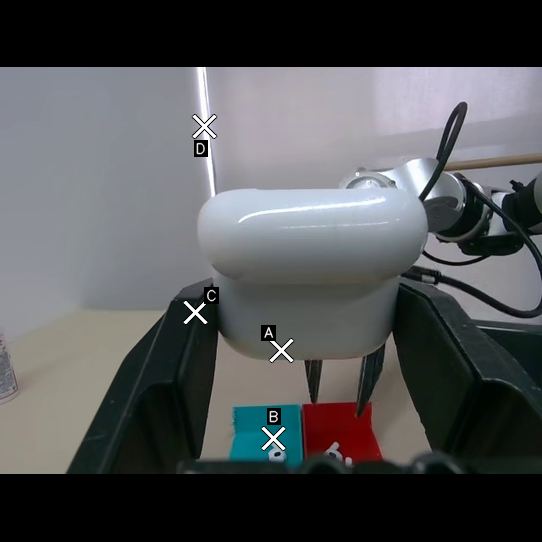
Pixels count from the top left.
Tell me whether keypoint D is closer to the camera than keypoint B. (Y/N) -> N
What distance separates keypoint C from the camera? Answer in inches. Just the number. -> 3.1
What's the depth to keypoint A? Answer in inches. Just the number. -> 3.6
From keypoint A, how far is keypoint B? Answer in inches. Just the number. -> 10.9
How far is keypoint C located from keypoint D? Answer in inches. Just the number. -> 37.0
